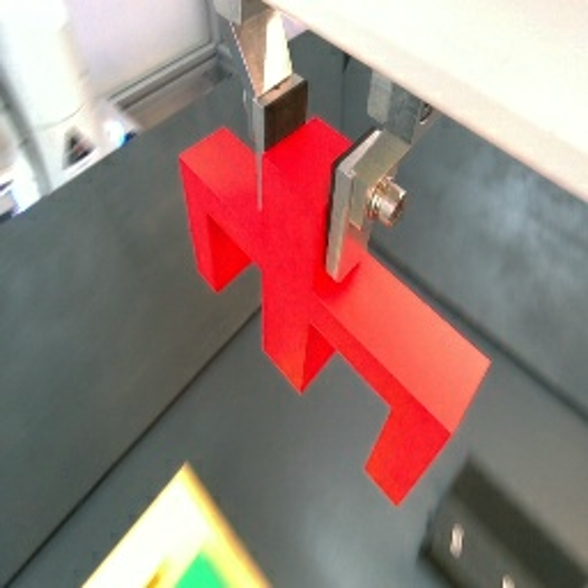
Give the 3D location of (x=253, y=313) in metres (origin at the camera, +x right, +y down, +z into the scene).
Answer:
(-0.045, 0.017, 0.483)

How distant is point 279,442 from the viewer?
401mm

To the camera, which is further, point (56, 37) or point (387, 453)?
point (56, 37)

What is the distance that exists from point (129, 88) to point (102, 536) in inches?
26.68

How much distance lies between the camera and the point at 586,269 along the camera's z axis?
40.9cm

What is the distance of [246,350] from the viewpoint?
0.46 m

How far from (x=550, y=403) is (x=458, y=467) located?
0.14 metres

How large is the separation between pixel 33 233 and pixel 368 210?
34.8cm

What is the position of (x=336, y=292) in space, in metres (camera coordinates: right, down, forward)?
(0.021, -0.001, 0.153)

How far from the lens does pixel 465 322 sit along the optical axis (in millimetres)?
479

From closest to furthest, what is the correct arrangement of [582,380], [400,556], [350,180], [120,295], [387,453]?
1. [350,180]
2. [387,453]
3. [400,556]
4. [120,295]
5. [582,380]

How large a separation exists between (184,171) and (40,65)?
33.0 centimetres

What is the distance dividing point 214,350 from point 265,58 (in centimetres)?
34.7

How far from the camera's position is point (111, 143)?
514mm

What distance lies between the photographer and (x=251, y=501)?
0.37m

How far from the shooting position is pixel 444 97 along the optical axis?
71 mm

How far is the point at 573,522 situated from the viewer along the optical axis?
1.187ft

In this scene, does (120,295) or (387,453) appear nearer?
(387,453)

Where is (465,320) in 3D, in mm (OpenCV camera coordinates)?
(239, 24, 481)

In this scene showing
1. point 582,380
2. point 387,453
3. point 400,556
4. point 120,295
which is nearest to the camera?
point 387,453

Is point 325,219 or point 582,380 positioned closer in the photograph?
point 325,219

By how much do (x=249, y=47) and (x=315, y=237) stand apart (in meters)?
0.06

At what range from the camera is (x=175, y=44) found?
83.6cm
